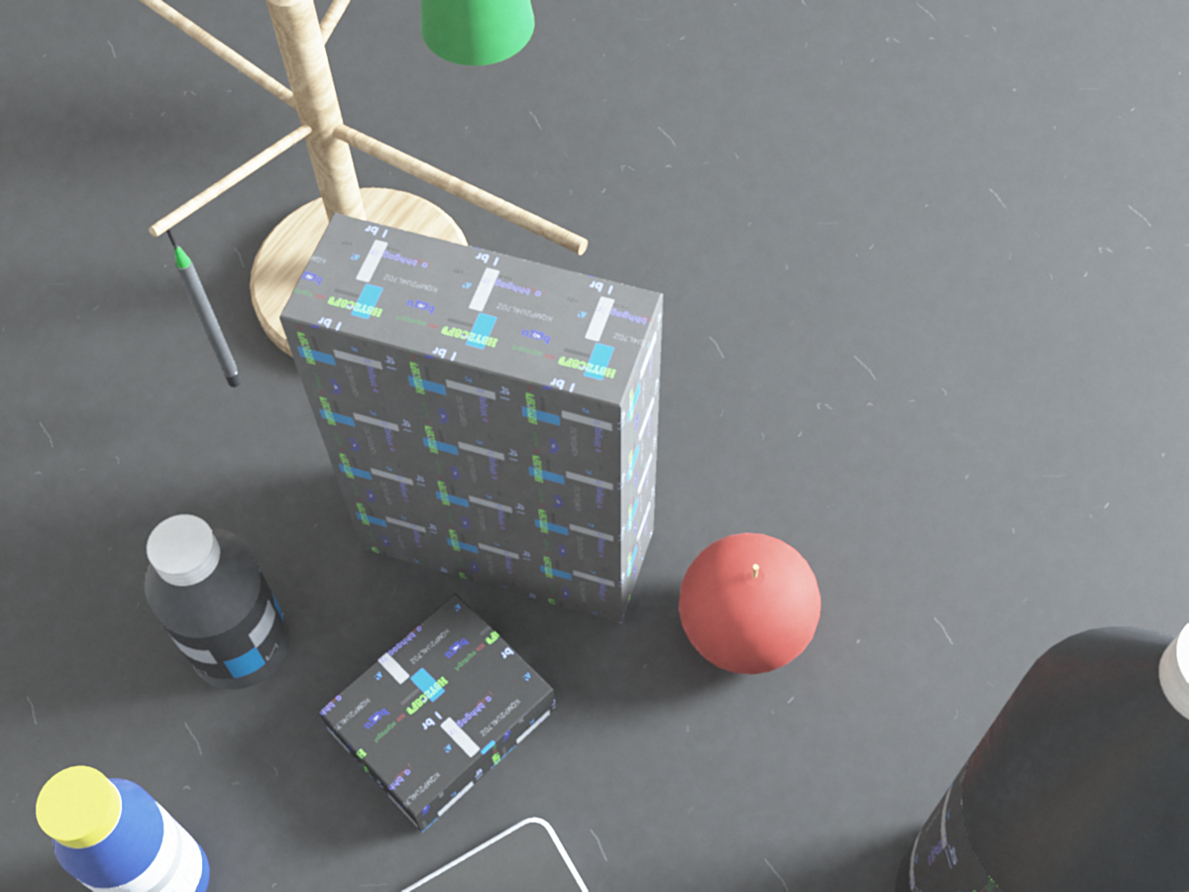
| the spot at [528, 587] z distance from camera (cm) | 74.4 |
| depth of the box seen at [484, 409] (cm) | 59.6 |
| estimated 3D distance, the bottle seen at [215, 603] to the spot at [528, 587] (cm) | 16.5 |
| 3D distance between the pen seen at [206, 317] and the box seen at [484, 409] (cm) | 20.7 |
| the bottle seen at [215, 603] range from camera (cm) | 65.9 |
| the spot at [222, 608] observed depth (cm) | 66.2 |
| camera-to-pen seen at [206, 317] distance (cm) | 72.7 |
